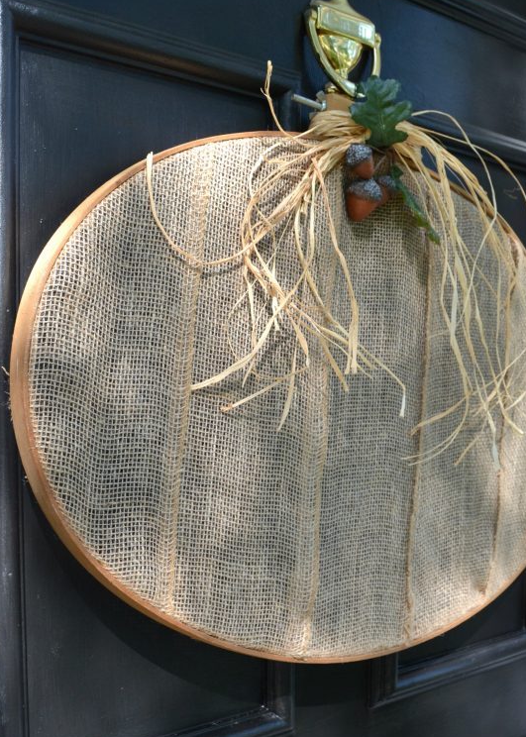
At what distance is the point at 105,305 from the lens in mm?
527

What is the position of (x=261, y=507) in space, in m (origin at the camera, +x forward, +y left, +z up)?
(0.59, 0.00, -0.11)

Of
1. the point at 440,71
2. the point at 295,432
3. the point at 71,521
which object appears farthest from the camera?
the point at 440,71

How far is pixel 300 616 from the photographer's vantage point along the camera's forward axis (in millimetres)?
604

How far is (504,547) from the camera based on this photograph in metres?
0.75

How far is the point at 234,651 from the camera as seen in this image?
0.58m

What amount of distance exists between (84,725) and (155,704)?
6cm

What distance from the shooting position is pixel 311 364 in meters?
0.61

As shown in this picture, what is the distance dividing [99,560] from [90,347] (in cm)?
15

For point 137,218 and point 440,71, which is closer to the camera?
point 137,218

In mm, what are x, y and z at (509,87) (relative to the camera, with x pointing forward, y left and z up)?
(866, -286, 325)

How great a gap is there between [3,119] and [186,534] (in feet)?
1.07

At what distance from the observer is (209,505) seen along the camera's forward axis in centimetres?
56

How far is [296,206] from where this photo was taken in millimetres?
600

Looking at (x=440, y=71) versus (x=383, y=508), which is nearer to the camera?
(x=383, y=508)

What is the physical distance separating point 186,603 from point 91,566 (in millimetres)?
80

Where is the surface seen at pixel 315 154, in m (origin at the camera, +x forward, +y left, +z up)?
(0.61, -0.04, 0.17)

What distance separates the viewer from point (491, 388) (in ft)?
2.39

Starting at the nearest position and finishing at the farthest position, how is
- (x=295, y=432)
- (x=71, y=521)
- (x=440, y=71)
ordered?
(x=71, y=521)
(x=295, y=432)
(x=440, y=71)

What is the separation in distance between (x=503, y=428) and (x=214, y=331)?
339 millimetres

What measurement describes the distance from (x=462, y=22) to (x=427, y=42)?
2.4 inches

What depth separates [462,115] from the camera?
82 cm
